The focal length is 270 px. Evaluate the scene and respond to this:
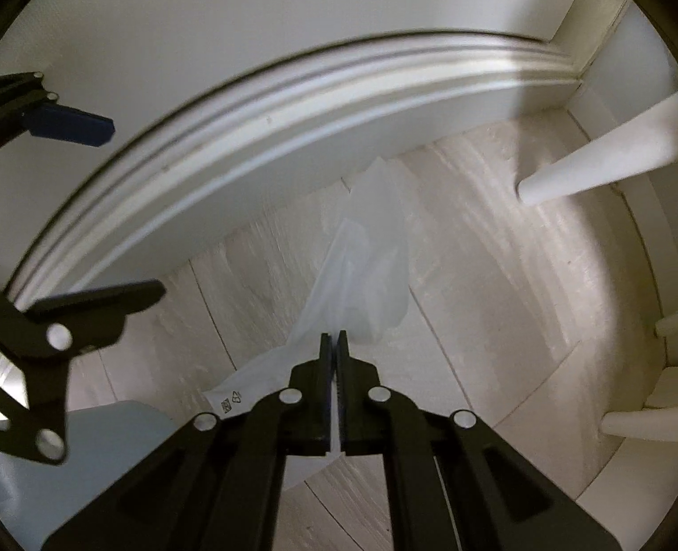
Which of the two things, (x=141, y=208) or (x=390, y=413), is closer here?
(x=390, y=413)

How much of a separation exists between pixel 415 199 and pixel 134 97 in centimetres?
25.2

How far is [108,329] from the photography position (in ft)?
0.279

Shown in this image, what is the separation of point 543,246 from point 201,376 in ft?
1.221

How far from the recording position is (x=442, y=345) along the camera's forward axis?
0.725 feet

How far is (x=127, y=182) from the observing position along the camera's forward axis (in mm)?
165

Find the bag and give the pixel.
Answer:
(232, 398)

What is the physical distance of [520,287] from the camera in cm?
22.6

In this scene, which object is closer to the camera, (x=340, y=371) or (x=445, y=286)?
(x=340, y=371)

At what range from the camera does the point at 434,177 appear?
24.5 cm

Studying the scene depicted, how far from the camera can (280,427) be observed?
66 mm

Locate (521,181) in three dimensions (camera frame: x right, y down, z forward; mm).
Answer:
(205, -105, 243)

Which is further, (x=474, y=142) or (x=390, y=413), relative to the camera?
(x=474, y=142)

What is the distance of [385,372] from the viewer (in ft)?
0.720

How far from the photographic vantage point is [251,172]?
0.673 ft

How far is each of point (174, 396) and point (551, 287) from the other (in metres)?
0.403

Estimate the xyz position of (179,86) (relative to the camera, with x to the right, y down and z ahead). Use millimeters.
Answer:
(-113, -134, 135)

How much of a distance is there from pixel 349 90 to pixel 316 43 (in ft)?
0.162
